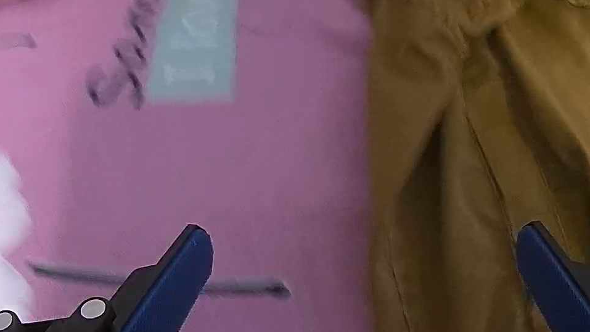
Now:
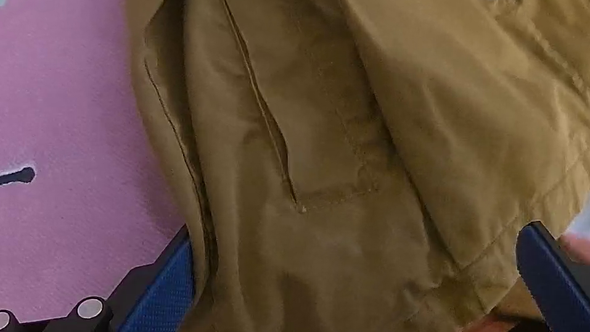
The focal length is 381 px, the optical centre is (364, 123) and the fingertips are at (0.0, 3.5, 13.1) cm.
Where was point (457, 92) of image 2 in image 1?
out of view
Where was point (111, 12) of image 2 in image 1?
[357, 131]
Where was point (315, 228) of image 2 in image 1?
out of view
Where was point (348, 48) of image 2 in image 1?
[582, 198]
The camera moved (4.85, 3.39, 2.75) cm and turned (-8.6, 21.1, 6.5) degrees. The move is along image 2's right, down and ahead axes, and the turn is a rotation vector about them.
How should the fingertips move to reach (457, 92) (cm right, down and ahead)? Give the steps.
In image 1: out of view, so can't triangulate
Depth by eye ≈ 15.0 cm
Right of the camera = (x - centre x) × depth / focal length = (457 - 364) × 15.0 / 381 = 3.7 cm
Down from the camera = (y - centre y) × depth / focal length = (92 - 123) × 15.0 / 381 = -1.2 cm
Offset = (right, down, depth) - fingertips = (3.7, -1.2, 15.0) - (0.0, 3.5, 13.1) = (3.7, -4.7, 1.9) cm
If I closed now, would that point be between the fingertips? no
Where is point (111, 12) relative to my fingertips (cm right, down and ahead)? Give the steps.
In image 1: (357, 131)
Lens distortion: too large to triangulate
Depth by eye ≈ 14.1 cm
Right of the camera ≈ -11.6 cm
Down from the camera ≈ -5.1 cm
Offset = (right, down, depth) - fingertips = (-11.6, -5.1, 14.1) - (0.0, 3.5, 13.1) = (-11.6, -8.6, 1.0) cm
If I closed now, would that point be between the fingertips? no
